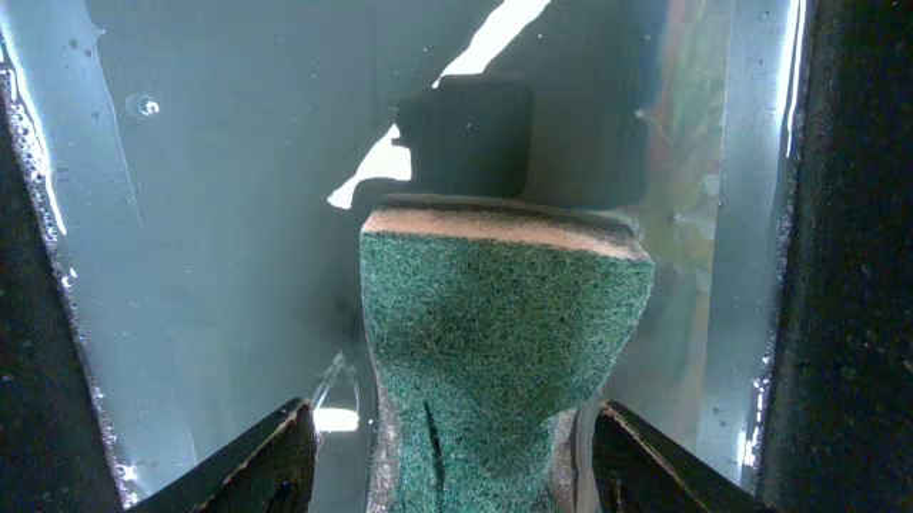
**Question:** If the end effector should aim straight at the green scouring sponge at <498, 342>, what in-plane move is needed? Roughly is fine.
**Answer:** The move is 1 centimeter right and 2 centimeters up.

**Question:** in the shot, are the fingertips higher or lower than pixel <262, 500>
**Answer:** The fingertips are higher in the shot.

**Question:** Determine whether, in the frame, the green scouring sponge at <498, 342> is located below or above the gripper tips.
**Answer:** The green scouring sponge at <498, 342> appears above the gripper tips in the frame.

